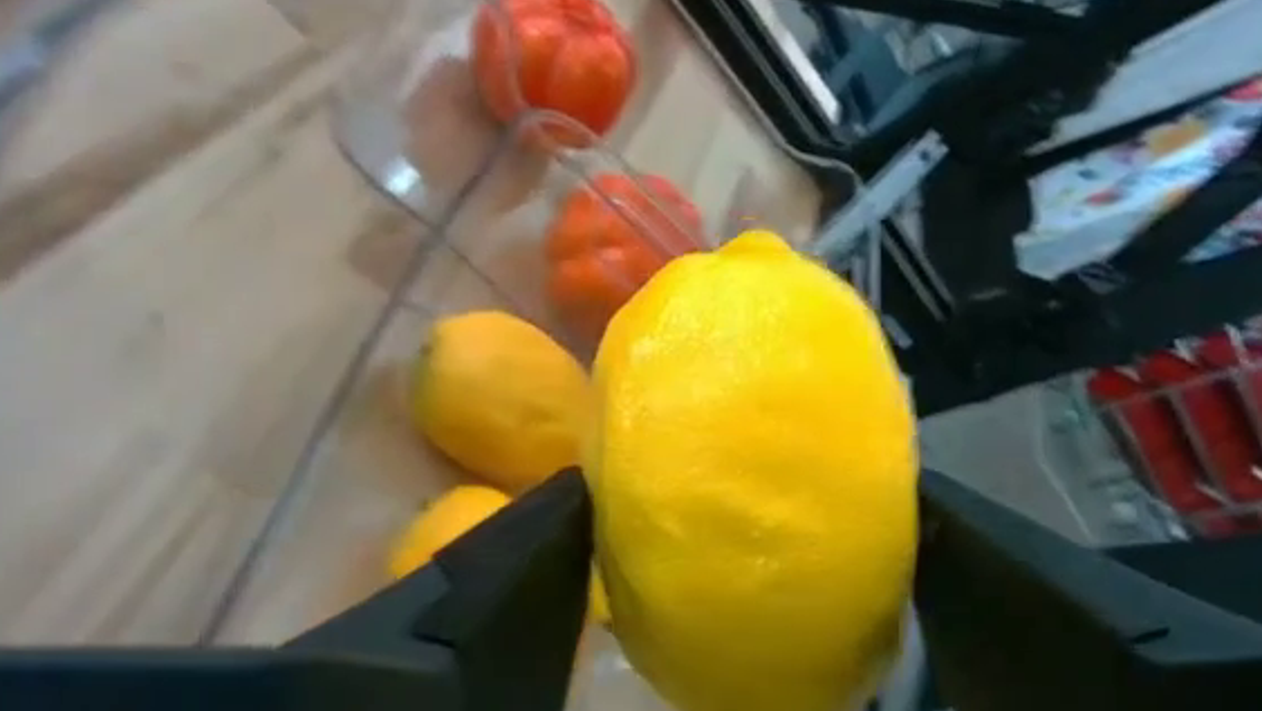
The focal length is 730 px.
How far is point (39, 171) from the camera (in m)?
0.206
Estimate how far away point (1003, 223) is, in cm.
306.7
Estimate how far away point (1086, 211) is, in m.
2.859
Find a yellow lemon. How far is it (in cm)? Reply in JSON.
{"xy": [749, 485], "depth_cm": 8.4}
